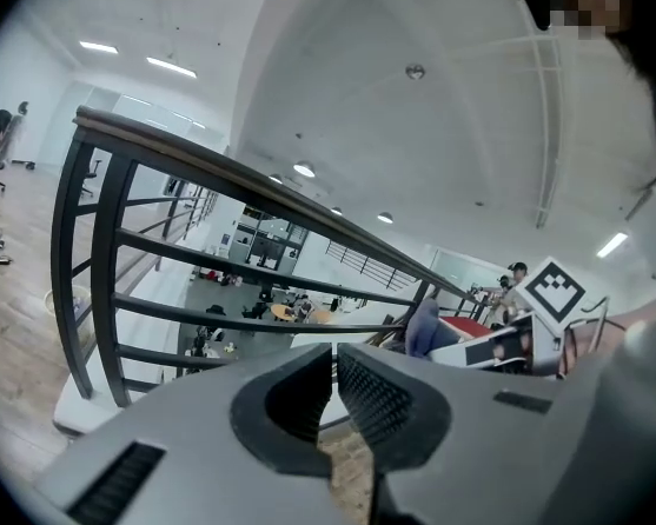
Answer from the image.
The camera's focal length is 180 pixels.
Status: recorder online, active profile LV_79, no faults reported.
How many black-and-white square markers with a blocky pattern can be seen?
There is one black-and-white square marker.
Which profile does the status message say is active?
The active profile is LV_79.
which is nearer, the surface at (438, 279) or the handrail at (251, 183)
handrail at (251, 183)
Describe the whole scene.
A gripper with dark, textured jaws is in the foreground, in front of a dark metal railing on an upper level. Below and beyond the railing is a bright indoor space with white walls, ceiling lights and furniture on a lower floor. To the right, a person in a dark cap is near some equipment bearing a black-and-white marker.
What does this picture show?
It shows a wide-angle view past a gripper's dark jaws toward a metal railing overlooking a bright indoor workspace.
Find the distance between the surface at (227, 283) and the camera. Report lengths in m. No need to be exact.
8.1
